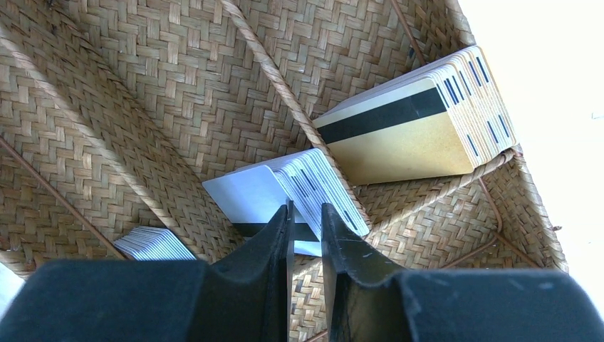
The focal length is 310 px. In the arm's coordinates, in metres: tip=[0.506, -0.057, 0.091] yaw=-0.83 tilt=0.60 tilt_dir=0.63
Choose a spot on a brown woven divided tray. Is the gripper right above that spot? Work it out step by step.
Brown woven divided tray: at (162, 92)
Where the gripper would land: (306, 206)
Error right in the picture ≈ -0.087 m
Error up in the picture ≈ 0.054 m
Picture right, in the arm's axes = (cos(yaw), sin(yaw)) = (cos(-0.83), sin(-0.83)) = (0.675, -0.738)
Picture up, in the arm's axes = (-sin(yaw), cos(yaw)) = (0.738, 0.675)
Move = error right * picture right + error up * picture up = -0.087 * (0.675, -0.738) + 0.054 * (0.738, 0.675) = (-0.019, 0.101) m
New position = tip + move = (0.506, -0.057) + (-0.019, 0.101) = (0.487, 0.044) m
Distance to move = sqrt((-0.019)^2 + 0.101^2) = 0.103 m
Lined up (within 0.02 m)? 0.103 >= 0.02, so no
